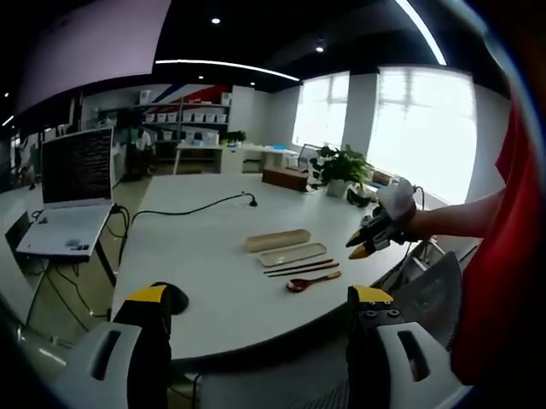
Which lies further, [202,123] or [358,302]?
[202,123]

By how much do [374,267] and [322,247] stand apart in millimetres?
200

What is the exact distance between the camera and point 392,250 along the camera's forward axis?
2.011 feet

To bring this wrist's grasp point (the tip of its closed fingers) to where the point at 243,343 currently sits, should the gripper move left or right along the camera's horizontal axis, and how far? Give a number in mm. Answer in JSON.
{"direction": "left", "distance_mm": 44}

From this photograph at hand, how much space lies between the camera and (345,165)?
1.162 m

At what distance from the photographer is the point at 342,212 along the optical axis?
943mm

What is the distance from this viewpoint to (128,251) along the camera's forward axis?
1.370 ft

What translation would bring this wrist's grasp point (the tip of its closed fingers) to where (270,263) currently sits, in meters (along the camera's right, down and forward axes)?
(0.009, 0.111, 0.371)

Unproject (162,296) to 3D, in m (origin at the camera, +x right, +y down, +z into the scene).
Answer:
(-0.061, 0.052, 0.082)

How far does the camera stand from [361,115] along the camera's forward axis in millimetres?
2712

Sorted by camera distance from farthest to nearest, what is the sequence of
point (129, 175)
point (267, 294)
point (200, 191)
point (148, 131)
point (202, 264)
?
point (148, 131), point (129, 175), point (200, 191), point (202, 264), point (267, 294)

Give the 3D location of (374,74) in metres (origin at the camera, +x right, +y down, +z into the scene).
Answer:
(1.963, -2.442, 2.202)

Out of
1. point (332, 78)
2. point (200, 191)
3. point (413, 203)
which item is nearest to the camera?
point (413, 203)

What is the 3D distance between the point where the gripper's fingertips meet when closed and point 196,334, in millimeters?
273

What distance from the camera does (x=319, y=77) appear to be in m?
3.743

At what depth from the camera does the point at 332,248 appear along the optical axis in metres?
0.601

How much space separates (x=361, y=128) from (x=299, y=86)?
113.58 inches

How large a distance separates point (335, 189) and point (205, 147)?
292.5 cm

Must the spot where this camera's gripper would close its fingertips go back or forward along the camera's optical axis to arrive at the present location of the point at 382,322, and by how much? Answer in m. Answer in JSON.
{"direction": "back", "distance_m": 0.063}

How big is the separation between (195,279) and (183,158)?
5.520 meters

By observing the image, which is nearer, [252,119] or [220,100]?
[220,100]

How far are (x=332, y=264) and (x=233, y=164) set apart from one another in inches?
130.96

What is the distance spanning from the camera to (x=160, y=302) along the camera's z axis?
0.076 m

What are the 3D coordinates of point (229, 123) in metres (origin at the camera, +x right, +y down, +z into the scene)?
(-1.346, -2.929, 5.727)

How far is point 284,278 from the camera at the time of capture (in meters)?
0.448

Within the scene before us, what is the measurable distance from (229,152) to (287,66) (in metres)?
3.037

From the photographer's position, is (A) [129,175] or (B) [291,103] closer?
(A) [129,175]
